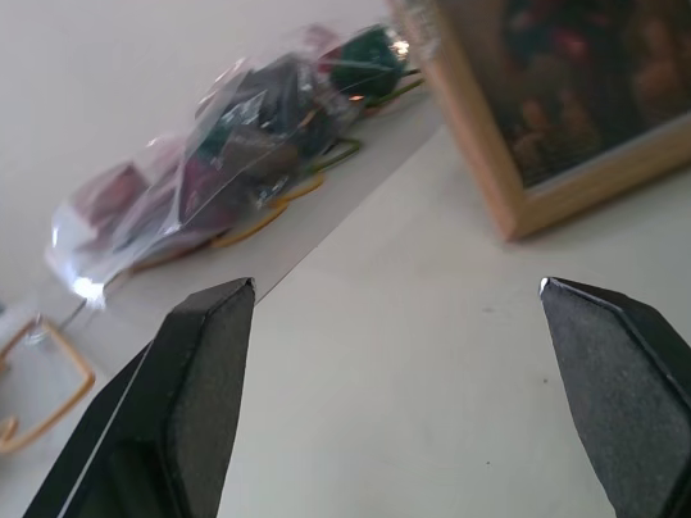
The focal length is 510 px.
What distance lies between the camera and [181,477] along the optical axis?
0.208 ft

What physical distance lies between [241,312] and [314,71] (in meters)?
0.359

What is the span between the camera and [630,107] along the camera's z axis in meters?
0.195

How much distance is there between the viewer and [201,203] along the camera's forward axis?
345mm

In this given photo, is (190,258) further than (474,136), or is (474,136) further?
(190,258)

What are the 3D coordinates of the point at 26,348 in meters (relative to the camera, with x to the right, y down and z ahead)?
(-0.248, 0.070, 0.395)

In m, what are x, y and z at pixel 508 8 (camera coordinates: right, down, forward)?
(0.064, -0.099, 0.199)

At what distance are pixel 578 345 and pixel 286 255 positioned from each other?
23.3cm

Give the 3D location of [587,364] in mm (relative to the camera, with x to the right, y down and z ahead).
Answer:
(41, 18, 85)

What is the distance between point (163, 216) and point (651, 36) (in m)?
0.304

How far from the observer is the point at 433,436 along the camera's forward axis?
0.140 m

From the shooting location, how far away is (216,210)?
353mm

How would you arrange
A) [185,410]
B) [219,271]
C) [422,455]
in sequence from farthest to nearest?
[219,271]
[422,455]
[185,410]

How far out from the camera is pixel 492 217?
0.213 m

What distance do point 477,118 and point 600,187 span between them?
0.184 ft

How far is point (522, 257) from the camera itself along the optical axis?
0.618 feet

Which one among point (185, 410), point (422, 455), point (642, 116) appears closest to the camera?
point (185, 410)

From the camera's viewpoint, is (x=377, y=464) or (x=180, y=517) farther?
(x=377, y=464)

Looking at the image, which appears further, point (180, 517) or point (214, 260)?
point (214, 260)

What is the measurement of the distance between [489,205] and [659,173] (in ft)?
0.216

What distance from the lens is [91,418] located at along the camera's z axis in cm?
6.4

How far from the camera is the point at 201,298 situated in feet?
0.294
